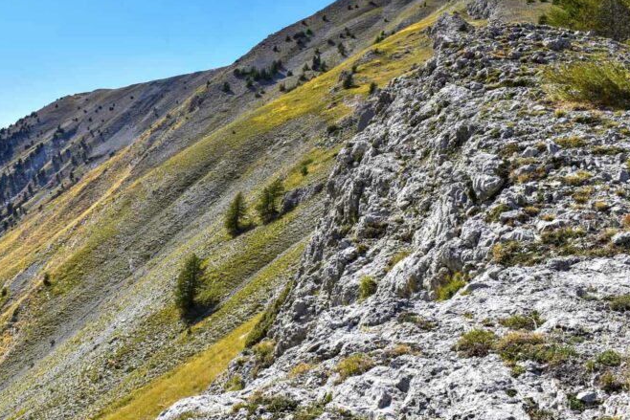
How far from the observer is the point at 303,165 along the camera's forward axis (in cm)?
6271

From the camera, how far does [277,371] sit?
572 inches

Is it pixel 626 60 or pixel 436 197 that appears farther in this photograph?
pixel 626 60

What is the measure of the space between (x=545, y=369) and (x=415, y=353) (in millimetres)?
2684

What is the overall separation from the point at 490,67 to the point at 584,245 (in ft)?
50.5

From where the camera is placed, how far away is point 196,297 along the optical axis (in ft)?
154

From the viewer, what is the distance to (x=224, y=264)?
168 feet

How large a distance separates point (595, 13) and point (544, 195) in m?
45.0

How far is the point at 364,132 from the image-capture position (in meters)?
34.1

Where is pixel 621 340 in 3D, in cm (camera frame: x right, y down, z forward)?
(570, 239, 945)

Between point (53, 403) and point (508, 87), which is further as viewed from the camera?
point (53, 403)

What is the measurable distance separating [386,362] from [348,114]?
214ft

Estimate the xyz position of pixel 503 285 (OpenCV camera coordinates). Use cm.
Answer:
(480, 190, 1257)

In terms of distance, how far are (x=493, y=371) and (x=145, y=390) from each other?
3252 cm

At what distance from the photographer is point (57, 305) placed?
66.5 metres

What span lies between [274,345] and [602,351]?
13224mm

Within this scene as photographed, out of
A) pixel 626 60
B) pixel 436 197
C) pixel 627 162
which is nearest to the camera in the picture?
pixel 627 162

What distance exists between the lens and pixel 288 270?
1619 inches

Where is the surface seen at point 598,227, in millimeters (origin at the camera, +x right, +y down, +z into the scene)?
(7388, 387, 12865)

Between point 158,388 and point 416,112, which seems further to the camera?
point 158,388

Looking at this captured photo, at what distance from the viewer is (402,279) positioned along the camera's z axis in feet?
52.2

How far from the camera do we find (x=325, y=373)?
12.0 meters

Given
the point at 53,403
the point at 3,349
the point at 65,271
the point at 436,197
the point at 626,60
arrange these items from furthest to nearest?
the point at 65,271
the point at 3,349
the point at 53,403
the point at 626,60
the point at 436,197
